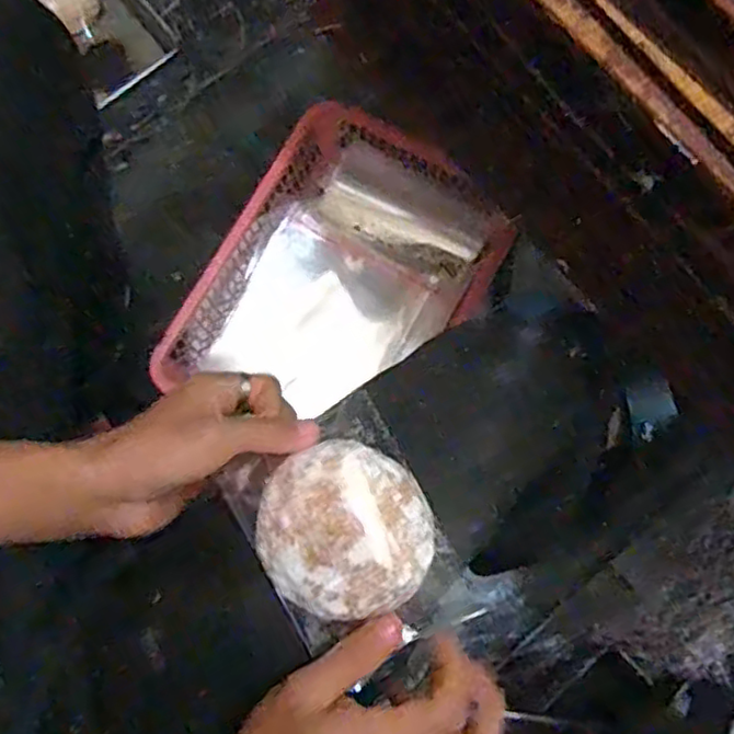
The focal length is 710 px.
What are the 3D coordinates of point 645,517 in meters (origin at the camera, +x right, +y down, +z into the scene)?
(0.329, 0.178, 0.840)

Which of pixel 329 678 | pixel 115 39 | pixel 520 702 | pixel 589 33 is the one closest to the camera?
pixel 589 33

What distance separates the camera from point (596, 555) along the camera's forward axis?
2.744 ft

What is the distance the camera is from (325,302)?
2.068ft

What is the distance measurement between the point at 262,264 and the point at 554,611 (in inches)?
20.63

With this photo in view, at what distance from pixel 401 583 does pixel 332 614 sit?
37 millimetres

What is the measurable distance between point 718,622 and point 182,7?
105.6cm

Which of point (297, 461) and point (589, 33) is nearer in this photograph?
point (589, 33)

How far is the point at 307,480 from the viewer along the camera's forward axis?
36.2 cm

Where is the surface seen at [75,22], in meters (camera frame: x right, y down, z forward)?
(-0.404, -0.477, 0.984)

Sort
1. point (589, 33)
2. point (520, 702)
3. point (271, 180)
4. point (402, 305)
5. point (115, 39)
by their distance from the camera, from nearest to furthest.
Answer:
point (589, 33) < point (271, 180) < point (402, 305) < point (520, 702) < point (115, 39)

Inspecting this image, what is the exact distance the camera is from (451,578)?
837 millimetres

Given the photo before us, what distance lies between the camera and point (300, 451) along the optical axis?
374 millimetres

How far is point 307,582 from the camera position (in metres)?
0.352

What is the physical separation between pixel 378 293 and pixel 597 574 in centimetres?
44.8

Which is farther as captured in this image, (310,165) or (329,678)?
(310,165)

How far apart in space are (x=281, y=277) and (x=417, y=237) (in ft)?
0.411

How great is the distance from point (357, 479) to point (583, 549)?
0.571 metres

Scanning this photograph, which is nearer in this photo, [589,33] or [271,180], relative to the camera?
[589,33]

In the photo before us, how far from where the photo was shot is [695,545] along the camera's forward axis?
0.831 meters

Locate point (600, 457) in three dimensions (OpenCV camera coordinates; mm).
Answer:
(277, 107, 842)

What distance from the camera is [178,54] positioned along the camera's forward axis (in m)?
0.937

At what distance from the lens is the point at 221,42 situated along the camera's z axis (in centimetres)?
101.1
